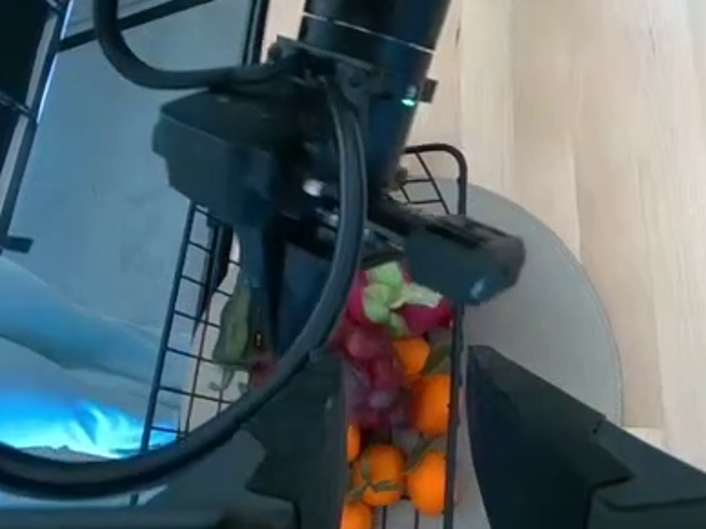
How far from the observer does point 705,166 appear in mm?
438

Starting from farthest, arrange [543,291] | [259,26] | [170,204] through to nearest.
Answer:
[170,204] > [259,26] > [543,291]

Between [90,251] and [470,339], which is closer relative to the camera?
[470,339]

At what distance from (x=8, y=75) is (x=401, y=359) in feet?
8.09

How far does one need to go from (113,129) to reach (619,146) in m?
2.08

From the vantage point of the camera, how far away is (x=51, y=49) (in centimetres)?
247.5

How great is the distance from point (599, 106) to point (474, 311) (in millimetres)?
201

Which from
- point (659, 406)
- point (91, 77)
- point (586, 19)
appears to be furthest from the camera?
point (91, 77)

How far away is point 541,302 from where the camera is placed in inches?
17.79

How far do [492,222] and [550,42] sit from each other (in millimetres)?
179

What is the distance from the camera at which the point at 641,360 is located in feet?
1.34

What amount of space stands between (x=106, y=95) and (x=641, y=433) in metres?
2.34

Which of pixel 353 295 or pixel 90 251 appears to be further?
pixel 90 251

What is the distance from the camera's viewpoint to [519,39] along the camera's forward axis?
0.55 metres

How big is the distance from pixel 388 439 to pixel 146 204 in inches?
67.58

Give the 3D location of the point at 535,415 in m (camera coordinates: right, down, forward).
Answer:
(0.024, 0.020, 0.076)

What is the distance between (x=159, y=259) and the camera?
184.1 cm

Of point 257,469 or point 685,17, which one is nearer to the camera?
point 257,469

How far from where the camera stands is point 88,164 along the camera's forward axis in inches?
85.58

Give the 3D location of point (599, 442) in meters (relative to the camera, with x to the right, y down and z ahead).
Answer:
(0.029, 0.021, 0.068)

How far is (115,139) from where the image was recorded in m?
2.16

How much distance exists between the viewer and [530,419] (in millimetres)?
76

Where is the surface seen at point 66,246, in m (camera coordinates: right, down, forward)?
(-1.014, -0.064, 2.060)
